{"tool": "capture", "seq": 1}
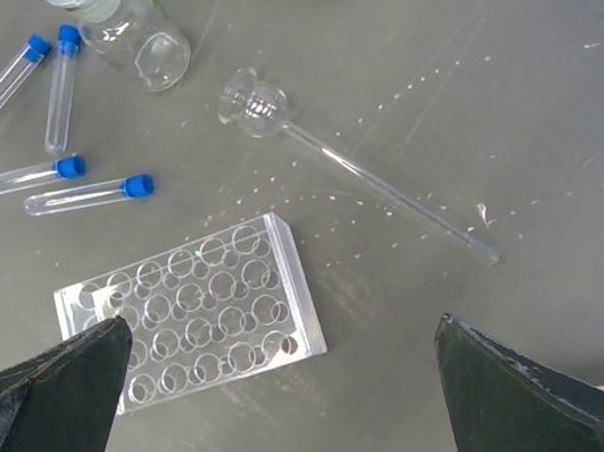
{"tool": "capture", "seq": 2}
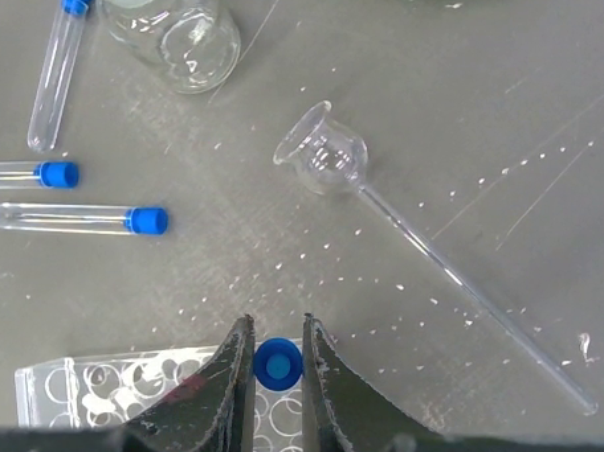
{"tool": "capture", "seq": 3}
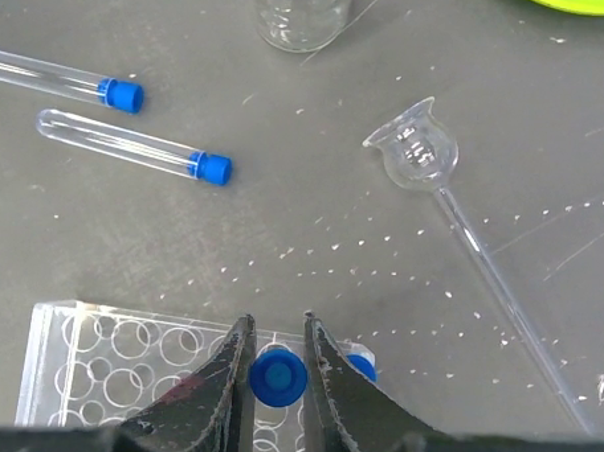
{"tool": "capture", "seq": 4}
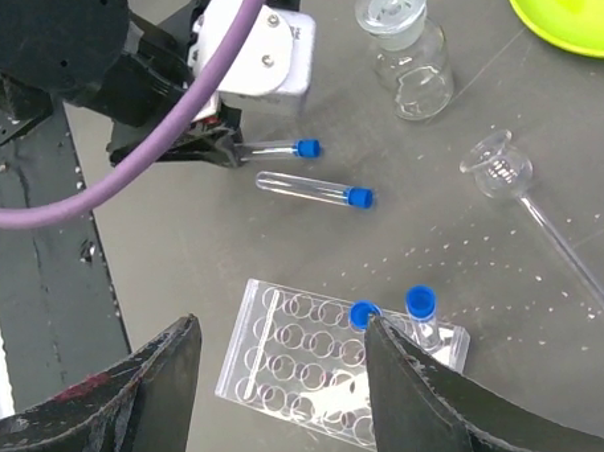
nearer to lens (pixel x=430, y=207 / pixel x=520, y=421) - Pixel x=520, y=421
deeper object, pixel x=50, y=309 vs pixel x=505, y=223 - Pixel x=50, y=309
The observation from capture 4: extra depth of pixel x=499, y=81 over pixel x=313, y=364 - 4.8cm
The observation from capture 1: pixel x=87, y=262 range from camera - 32.2cm
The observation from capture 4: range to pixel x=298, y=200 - 37.0cm
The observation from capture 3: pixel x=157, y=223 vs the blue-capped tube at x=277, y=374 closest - The blue-capped tube at x=277, y=374
